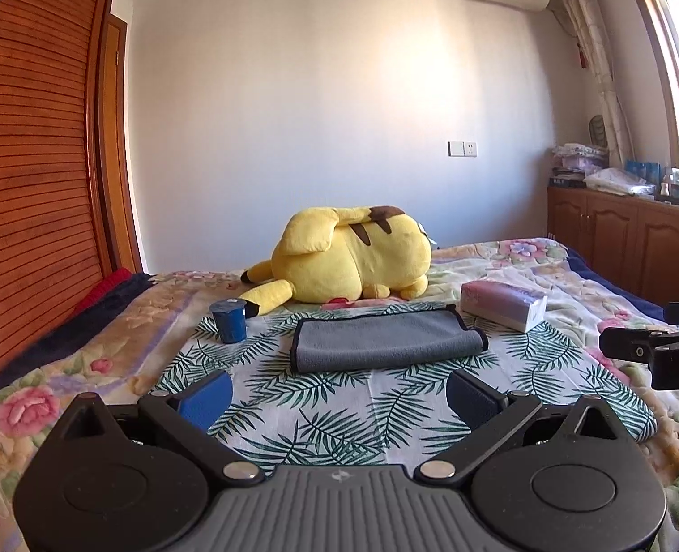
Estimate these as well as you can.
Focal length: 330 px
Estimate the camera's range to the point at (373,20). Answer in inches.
approx. 58.2 in
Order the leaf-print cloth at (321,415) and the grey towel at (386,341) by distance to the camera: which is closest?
the leaf-print cloth
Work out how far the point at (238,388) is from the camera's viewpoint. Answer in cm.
approx. 43.5 cm
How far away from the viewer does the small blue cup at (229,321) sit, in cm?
approx. 55.8 cm
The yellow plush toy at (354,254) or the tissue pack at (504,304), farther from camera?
the yellow plush toy
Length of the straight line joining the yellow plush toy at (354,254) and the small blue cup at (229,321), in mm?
approx. 346 mm
